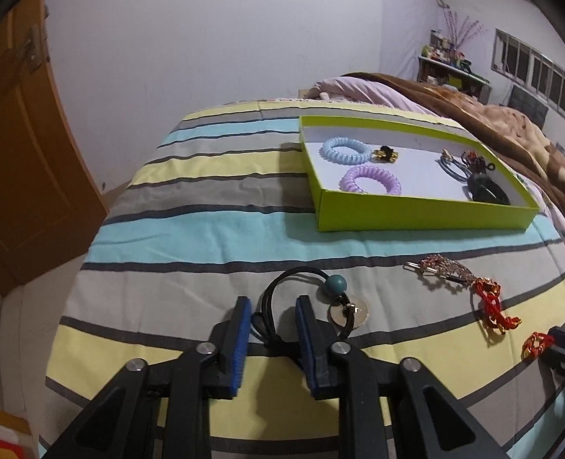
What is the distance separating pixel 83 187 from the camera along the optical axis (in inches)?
25.01

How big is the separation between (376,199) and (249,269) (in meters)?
0.09

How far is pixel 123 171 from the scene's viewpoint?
3.332 feet

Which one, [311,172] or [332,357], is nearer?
[332,357]

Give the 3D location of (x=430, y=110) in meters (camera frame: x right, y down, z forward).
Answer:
(0.436, -0.357, 0.529)

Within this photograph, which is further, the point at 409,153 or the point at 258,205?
the point at 409,153

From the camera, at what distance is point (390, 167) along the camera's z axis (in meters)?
0.22

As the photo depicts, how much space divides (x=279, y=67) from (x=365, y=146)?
1.21 meters

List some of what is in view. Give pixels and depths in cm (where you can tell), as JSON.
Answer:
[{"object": "red knot", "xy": [491, 304]}, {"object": "wooden door", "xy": [13, 158]}, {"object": "brown blanket", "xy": [507, 120]}, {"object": "lime green box", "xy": [422, 208], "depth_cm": 14.5}, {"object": "black cord bracelet", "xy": [277, 292]}]

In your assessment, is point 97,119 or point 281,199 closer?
point 281,199

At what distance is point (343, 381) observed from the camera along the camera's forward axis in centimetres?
6.2

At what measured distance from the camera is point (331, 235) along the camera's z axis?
0.16 meters

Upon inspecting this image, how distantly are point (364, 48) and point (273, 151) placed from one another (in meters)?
1.73

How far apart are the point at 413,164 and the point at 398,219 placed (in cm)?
12.4

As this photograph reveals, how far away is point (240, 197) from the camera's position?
0.19 m

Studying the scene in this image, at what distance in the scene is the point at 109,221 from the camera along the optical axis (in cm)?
17.7

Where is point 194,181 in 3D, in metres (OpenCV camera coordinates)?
(-0.083, -0.046, 0.209)

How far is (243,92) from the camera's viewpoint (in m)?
1.12
